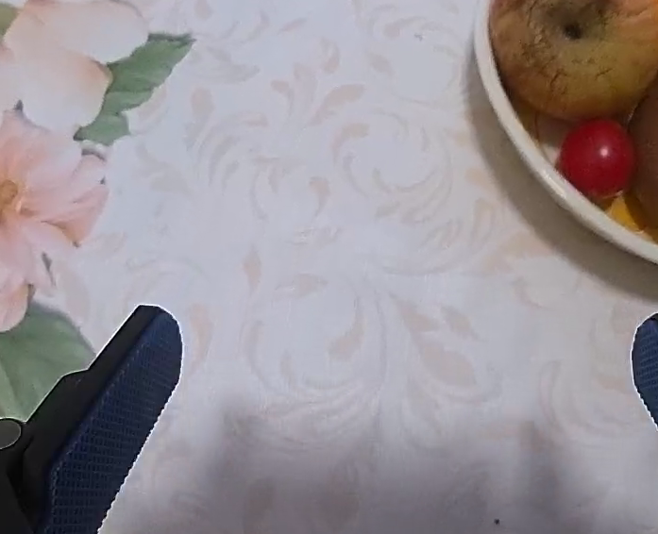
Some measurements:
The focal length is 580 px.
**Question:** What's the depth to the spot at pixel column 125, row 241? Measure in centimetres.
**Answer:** 21.7 centimetres from the camera.

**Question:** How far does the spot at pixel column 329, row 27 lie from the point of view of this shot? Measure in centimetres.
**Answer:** The camera is 25.4 centimetres from the spot at pixel column 329, row 27.

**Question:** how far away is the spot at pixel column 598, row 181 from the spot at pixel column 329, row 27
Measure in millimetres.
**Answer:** The distance is about 141 millimetres.

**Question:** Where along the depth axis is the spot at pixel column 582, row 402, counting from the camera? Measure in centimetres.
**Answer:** About 19.7 centimetres.

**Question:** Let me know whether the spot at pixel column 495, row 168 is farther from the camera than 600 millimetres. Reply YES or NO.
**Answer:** NO.

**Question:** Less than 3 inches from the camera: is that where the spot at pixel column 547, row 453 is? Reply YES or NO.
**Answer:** NO.

